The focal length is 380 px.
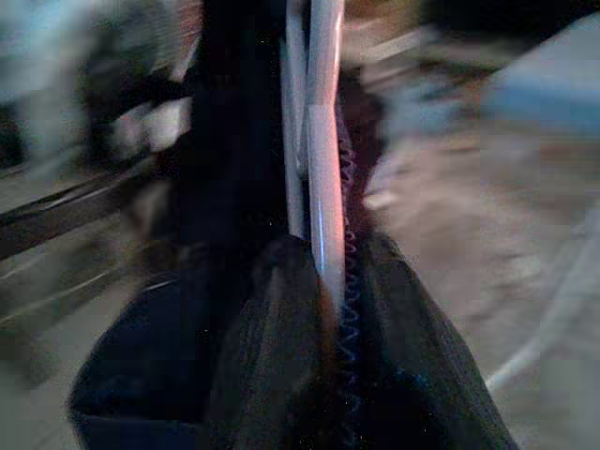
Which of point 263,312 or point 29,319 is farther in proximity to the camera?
point 29,319

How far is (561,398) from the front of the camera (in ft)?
2.80

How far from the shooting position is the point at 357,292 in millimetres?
73

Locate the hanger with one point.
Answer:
(314, 177)

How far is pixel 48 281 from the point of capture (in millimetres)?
867

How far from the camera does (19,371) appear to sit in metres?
0.87

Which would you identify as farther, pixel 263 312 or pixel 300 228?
pixel 300 228

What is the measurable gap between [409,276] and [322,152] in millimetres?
32

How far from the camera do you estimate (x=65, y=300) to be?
2.981 feet

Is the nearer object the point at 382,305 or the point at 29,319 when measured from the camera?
the point at 382,305

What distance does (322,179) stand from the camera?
8.1 cm

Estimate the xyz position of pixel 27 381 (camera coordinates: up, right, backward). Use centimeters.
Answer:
(-37.0, -62.5, -87.9)

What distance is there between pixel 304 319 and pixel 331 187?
0.03m

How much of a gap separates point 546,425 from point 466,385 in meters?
1.01

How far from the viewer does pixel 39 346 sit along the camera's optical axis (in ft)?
2.92

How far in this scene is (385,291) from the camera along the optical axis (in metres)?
0.07

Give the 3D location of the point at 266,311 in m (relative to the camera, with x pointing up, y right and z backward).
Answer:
(-0.015, -0.005, -0.063)

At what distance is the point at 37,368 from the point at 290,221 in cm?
105.9
